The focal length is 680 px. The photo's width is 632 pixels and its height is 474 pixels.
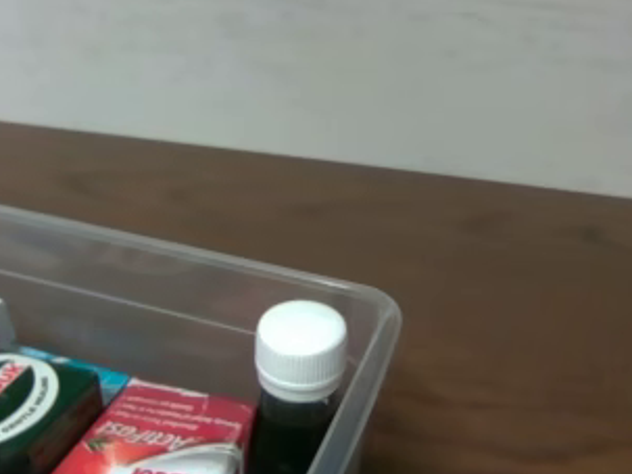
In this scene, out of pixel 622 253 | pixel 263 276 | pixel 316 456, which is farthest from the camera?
pixel 622 253

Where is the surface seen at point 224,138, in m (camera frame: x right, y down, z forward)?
(-0.081, -0.088, 0.625)

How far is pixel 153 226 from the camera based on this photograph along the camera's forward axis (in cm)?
50.7

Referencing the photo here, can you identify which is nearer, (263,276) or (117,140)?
(263,276)

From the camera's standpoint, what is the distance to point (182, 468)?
0.847 ft

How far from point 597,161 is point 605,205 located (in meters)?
0.038

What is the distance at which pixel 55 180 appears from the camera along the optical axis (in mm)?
567

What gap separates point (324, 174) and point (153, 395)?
1.086ft

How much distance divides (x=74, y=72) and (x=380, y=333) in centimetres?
48.9

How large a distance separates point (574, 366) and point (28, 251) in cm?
29.5

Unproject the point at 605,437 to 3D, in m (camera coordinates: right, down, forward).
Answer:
(0.148, 0.102, 0.331)

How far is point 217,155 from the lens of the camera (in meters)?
0.622

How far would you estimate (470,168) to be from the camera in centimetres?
58.5

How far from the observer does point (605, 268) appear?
473mm

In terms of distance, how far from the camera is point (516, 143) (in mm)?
566

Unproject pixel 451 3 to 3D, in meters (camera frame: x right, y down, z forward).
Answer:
(0.106, -0.181, 0.523)

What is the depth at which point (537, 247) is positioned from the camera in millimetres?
497

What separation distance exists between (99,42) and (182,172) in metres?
0.138

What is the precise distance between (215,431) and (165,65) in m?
0.410

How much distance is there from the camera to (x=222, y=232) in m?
0.501

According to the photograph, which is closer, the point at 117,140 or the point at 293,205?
the point at 293,205

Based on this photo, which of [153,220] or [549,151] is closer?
[153,220]

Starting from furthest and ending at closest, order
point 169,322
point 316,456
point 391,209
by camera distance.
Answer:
point 391,209
point 169,322
point 316,456
